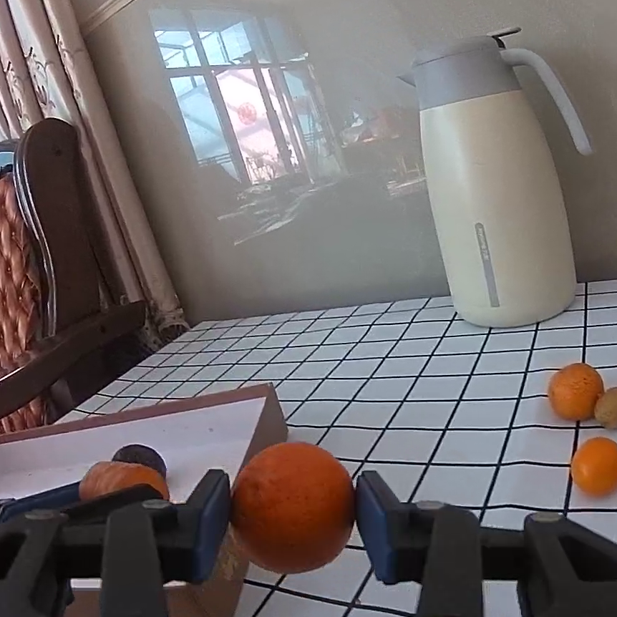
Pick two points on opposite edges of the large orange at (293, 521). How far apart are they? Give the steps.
True size ≈ 3.4 cm
Edge pixels: (293, 442), (293, 572)
Size in the image = 572 − 442 = 130 px
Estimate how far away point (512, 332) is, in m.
0.463
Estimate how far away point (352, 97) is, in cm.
58.5
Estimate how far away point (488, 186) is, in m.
0.425
